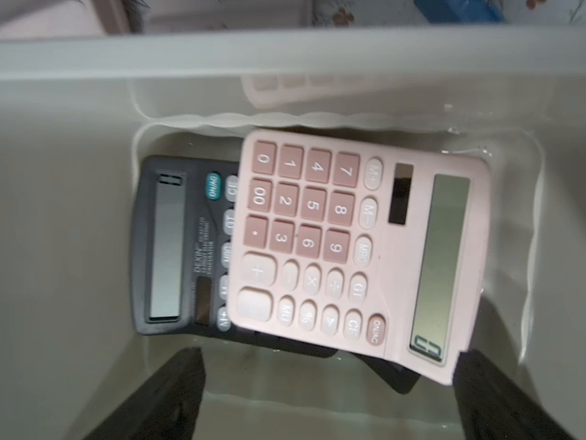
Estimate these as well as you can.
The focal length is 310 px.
<question>Is 60 mm more than the distance from the fingertips to the pink calculator located at (364, 223)?</question>
<answer>nope</answer>
